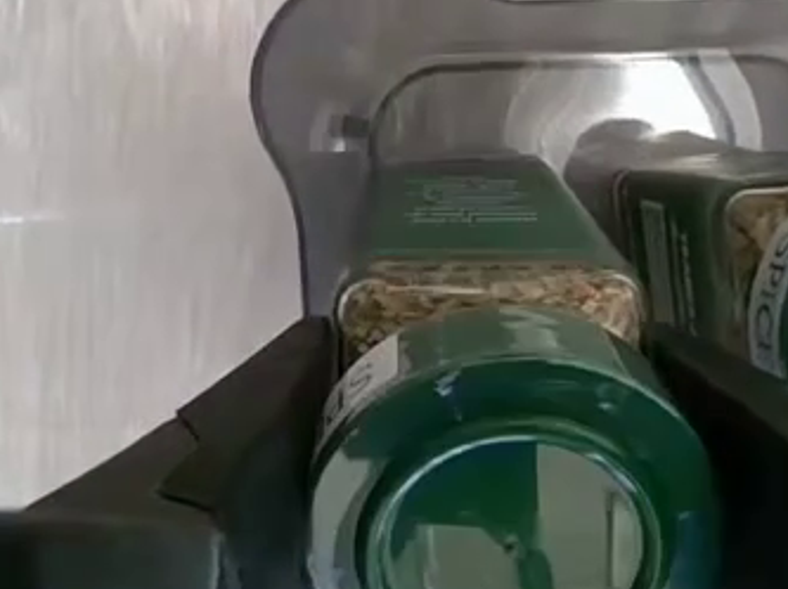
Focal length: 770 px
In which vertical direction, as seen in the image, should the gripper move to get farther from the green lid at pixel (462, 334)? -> Down
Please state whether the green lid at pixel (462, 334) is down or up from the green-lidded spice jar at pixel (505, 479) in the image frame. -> Up
